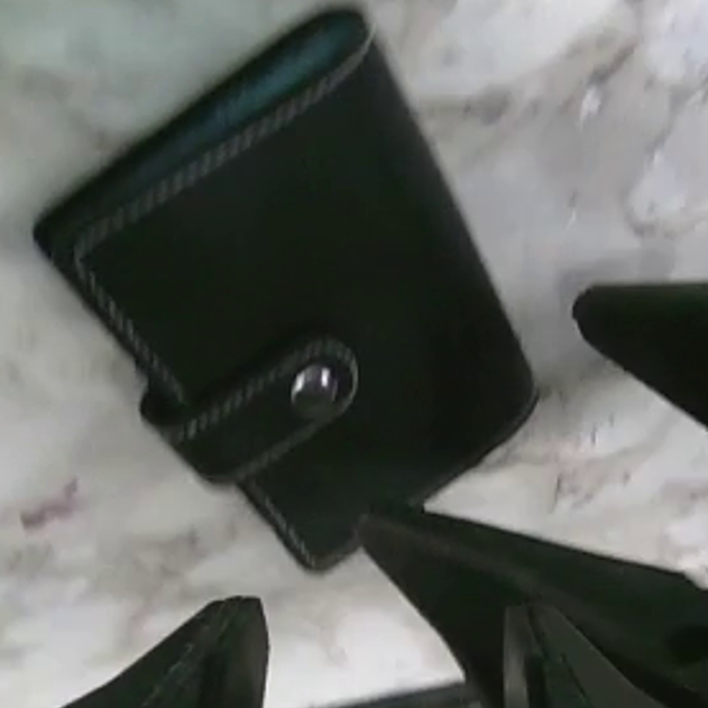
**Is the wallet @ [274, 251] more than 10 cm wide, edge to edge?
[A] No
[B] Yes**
A

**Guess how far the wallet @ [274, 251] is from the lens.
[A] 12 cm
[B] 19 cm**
B

